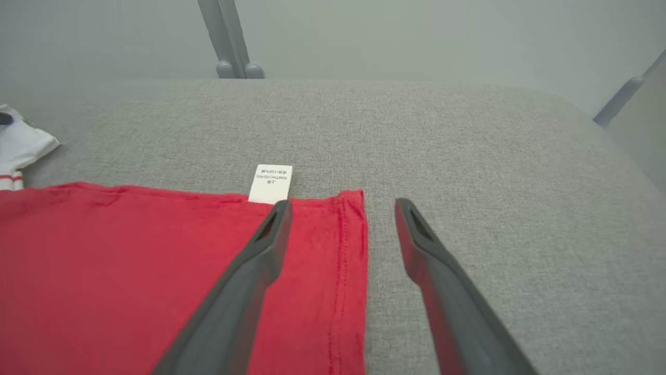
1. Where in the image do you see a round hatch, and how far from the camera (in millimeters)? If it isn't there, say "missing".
missing
2. Point to a white label, then give the depth in millimeters. If it isn't there, say "missing".
(271, 183), 186 mm
3. Give the depth of the red cloth at (130, 271) relative to the camera. I need it in millimeters. If it isn't there, say "missing".
approximately 153 mm
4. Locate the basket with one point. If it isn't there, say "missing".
missing
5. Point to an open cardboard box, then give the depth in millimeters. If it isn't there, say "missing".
missing
